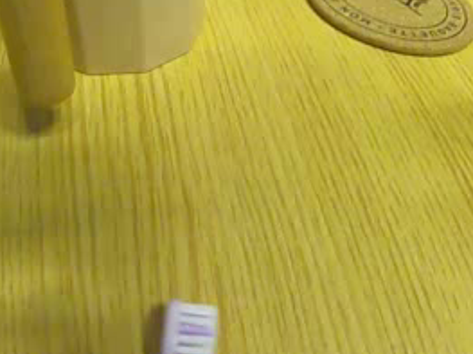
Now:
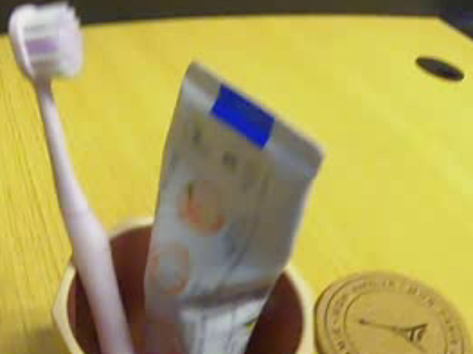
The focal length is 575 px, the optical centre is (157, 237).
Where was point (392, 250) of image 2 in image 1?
out of view
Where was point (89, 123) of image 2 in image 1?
out of view
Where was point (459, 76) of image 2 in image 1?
out of view
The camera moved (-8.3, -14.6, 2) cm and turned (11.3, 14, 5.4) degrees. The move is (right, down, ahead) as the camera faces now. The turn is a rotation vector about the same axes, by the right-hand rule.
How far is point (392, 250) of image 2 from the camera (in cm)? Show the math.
Same point in image 1: out of view, so can't triangulate
Depth by eye: about 32.6 cm
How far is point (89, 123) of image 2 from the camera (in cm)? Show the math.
Same point in image 1: out of view, so can't triangulate
Depth by eye: about 39.0 cm
